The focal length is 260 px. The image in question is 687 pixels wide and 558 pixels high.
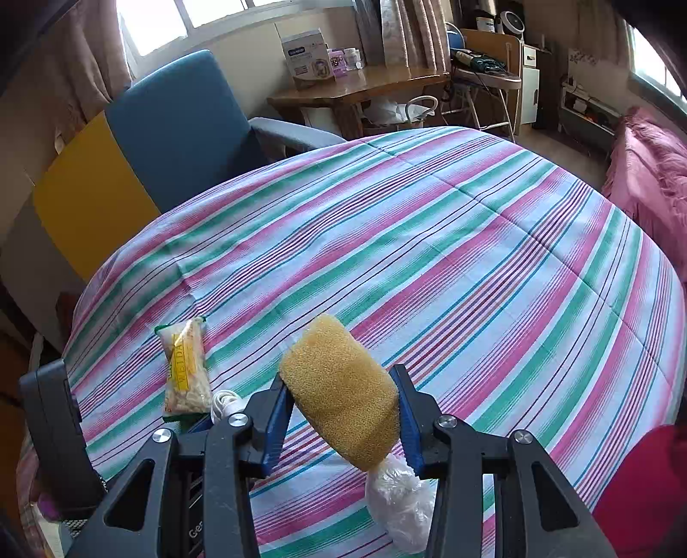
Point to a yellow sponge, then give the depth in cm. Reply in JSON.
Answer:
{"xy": [338, 391], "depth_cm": 9.7}

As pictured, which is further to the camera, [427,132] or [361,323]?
[427,132]

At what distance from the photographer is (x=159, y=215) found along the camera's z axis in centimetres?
63.1

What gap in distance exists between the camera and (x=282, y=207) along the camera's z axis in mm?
319

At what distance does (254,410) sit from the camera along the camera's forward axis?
8.1cm

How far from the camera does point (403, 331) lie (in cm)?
20.0

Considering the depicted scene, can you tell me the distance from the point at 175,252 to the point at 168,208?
20.17 inches

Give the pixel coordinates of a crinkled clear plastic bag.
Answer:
[399,511]

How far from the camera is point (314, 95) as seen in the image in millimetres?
623

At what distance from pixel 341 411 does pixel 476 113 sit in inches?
71.81

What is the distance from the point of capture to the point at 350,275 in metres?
0.240

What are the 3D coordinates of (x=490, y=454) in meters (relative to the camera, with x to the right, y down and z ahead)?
(0.046, 0.048, 0.061)

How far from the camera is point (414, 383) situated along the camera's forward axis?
17.6cm

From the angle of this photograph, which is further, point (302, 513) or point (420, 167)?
point (420, 167)

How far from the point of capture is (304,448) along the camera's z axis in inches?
6.54

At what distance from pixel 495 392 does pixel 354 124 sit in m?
0.733

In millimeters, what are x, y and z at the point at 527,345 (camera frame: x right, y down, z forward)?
(144, 35, 165)

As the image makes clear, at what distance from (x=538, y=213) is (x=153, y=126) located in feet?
2.943
